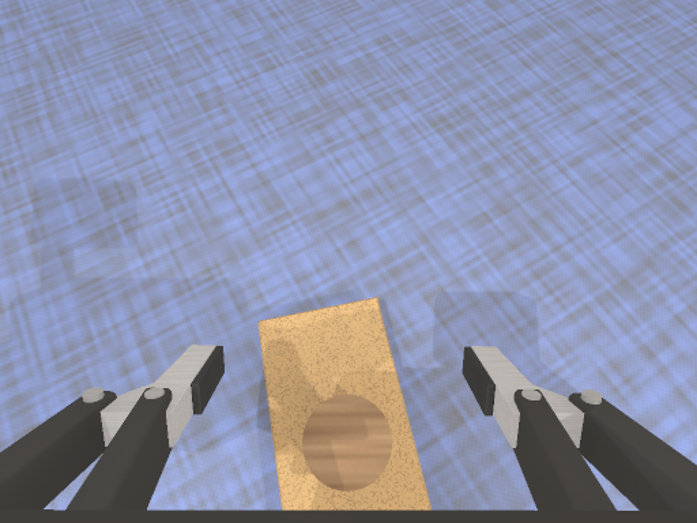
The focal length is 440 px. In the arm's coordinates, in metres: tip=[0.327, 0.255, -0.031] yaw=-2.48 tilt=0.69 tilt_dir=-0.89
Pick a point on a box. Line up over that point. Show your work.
Box: pixel (320, 372)
Going straight down, the gripper lands at: (345, 387)
Error right in the picture ~ -0.011 m
Error up in the picture ~ 0.006 m
Picture right, in the arm's axes = (cos(yaw), sin(yaw)) = (cos(-2.48), sin(-2.48)) = (-0.789, -0.614)
Picture up, in the arm's axes = (-sin(yaw), cos(yaw)) = (0.614, -0.789)
Move = error right * picture right + error up * picture up = -0.011 * (-0.789, -0.614) + 0.006 * (0.614, -0.789) = (0.012, 0.002) m
Goal = tip + move = (0.327, 0.255) + (0.012, 0.002) = (0.339, 0.257) m
Length of the move = sqrt(0.012**2 + 0.002**2) = 0.012 m
Lined up to begin with (within 0.02 m)? 0.012 < 0.02, so yes
